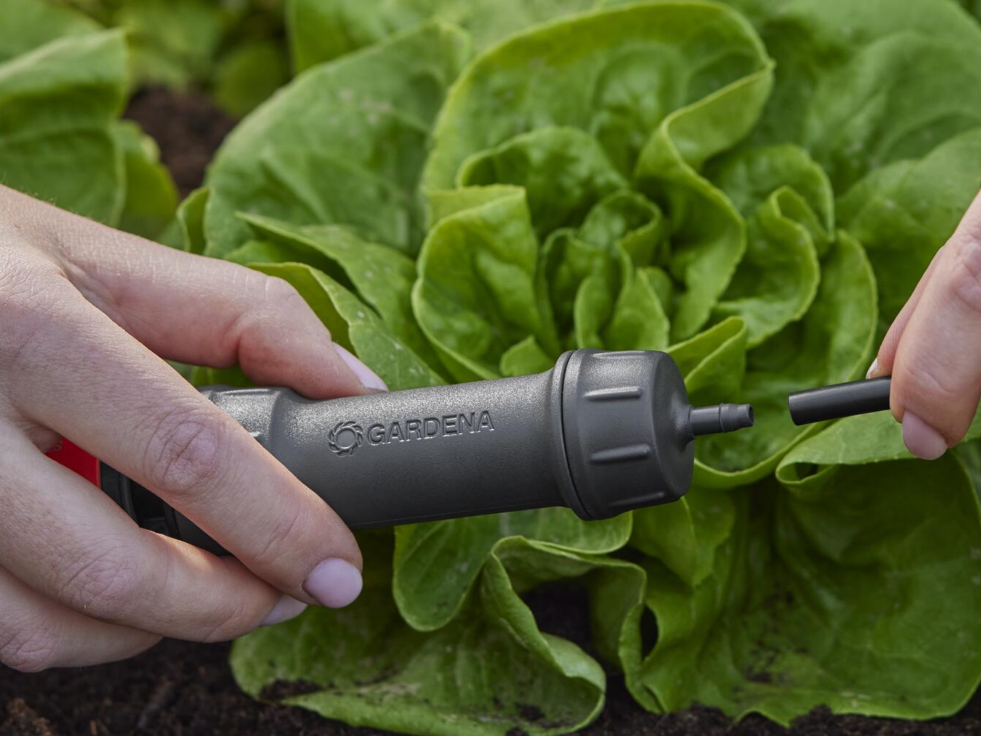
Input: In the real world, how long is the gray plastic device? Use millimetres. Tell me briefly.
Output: Best guess, 133 mm.
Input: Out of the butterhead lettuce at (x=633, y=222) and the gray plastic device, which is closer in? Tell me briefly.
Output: That's the gray plastic device.
